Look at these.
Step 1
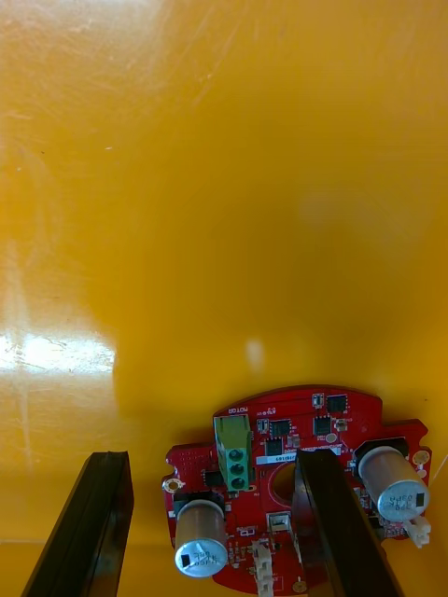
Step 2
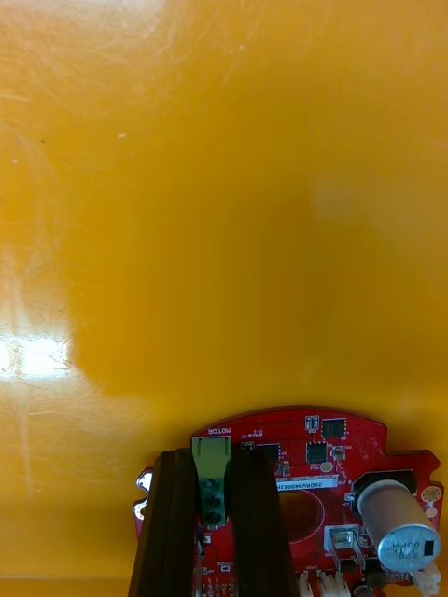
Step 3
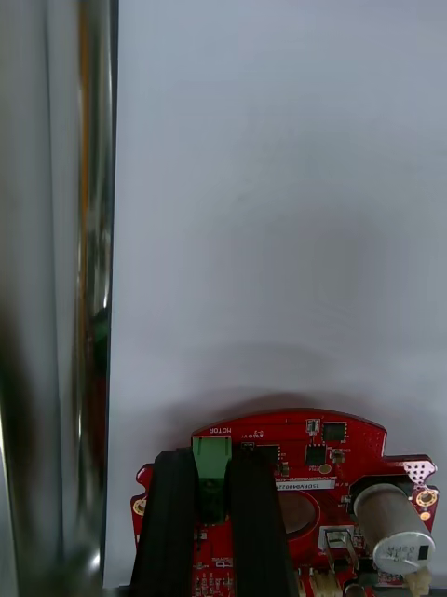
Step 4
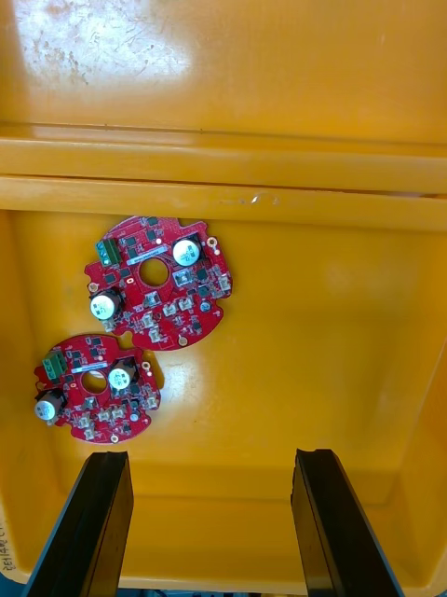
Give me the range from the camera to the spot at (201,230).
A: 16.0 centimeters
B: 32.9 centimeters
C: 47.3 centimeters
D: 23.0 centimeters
D
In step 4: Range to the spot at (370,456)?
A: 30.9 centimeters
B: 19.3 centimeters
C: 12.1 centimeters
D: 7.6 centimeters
A
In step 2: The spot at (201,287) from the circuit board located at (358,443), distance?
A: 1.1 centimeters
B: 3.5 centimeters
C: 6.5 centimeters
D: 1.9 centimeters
C
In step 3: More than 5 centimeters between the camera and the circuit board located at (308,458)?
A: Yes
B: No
A
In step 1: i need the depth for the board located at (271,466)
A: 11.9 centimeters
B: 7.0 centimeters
A
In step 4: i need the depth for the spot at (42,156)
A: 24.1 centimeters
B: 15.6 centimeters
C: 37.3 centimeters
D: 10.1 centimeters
B
